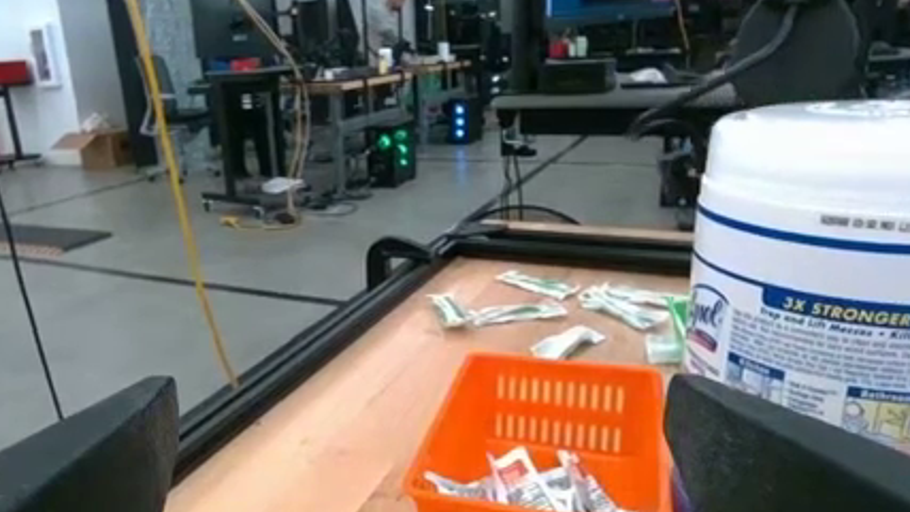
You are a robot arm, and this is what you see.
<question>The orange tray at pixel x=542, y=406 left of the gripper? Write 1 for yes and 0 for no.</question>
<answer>0</answer>
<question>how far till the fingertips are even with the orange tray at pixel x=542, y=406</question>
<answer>258 mm.</answer>
